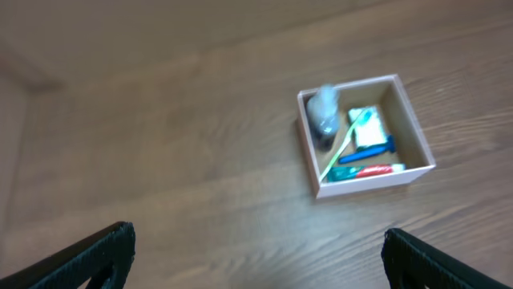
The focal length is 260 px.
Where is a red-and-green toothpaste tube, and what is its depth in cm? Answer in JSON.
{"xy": [341, 172], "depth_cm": 48.9}
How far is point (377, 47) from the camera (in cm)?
63.4
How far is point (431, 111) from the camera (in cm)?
55.6
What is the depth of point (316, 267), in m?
0.473
